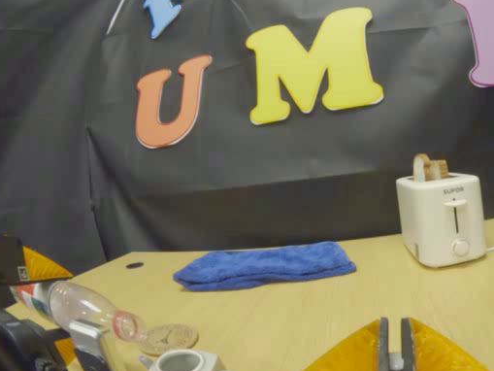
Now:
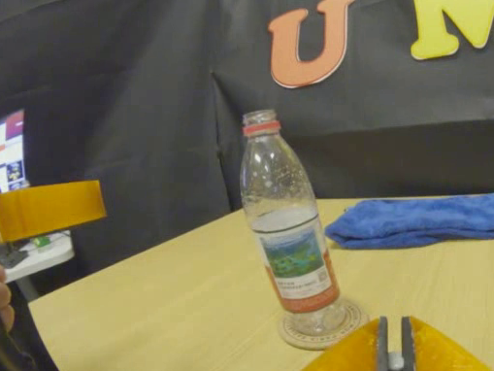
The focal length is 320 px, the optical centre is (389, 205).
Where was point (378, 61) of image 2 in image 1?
[224, 125]
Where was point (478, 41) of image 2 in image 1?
[306, 106]
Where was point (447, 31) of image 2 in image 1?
[281, 98]
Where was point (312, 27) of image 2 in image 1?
[173, 89]
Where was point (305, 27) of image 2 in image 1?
[166, 88]
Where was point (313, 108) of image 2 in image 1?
[169, 168]
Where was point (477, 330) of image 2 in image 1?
[264, 352]
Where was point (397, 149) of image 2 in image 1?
[237, 205]
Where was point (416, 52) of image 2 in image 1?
[254, 118]
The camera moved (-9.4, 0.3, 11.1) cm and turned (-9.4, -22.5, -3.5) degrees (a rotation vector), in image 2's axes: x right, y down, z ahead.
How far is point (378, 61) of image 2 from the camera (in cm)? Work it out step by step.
Same point in image 1: (224, 125)
Lens distortion: too large to triangulate
Estimated depth ≈ 74.6 cm
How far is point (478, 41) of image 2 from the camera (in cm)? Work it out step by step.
Same point in image 1: (306, 106)
Lens distortion: too large to triangulate
Estimated depth ≈ 62.3 cm
